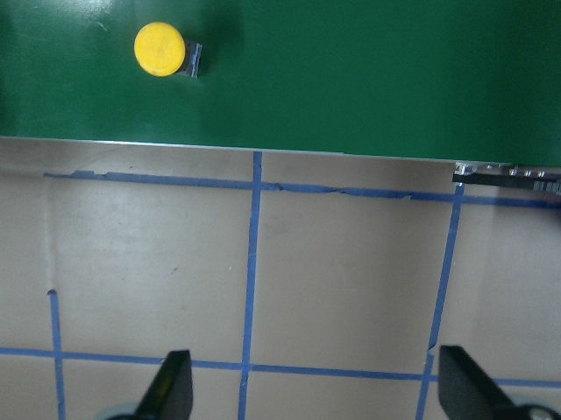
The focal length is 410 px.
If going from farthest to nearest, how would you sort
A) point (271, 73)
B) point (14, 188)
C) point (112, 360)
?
point (112, 360)
point (14, 188)
point (271, 73)

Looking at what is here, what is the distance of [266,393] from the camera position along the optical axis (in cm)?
54.2

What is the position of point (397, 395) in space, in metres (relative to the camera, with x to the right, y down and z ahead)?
(0.153, 0.248, 0.541)

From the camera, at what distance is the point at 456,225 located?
488mm

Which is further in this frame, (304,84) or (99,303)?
(99,303)

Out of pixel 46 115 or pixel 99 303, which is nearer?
pixel 46 115

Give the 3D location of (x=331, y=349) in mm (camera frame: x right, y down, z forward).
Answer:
(64, 180, 527)

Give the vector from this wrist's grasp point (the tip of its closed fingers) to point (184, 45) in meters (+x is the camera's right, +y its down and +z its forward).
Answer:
(-0.093, -0.194, 0.178)

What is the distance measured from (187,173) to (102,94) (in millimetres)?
127

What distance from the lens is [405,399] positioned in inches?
21.36

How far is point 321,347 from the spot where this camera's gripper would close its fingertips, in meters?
0.387

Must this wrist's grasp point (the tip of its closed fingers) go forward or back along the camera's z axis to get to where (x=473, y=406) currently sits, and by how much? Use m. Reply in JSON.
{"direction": "back", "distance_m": 0.043}

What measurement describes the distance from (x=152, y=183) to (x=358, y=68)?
0.265 meters

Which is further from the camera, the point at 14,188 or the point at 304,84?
the point at 14,188

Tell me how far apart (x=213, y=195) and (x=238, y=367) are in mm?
230

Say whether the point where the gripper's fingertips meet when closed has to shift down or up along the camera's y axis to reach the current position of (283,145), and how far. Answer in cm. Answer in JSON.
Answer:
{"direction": "up", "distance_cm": 12.0}

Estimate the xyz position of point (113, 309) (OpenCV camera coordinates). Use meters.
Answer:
(-0.214, 0.126, 0.516)

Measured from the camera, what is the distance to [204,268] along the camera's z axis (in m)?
0.503

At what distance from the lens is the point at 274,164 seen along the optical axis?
1.552 ft

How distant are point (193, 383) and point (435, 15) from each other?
511 mm

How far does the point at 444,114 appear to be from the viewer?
38.8 centimetres

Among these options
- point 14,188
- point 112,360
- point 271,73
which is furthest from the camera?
point 112,360

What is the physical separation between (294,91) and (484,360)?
0.422 metres

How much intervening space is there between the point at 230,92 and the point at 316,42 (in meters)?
0.092

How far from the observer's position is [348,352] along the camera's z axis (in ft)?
1.730

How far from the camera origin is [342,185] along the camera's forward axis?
478 mm

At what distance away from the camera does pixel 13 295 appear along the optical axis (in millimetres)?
513
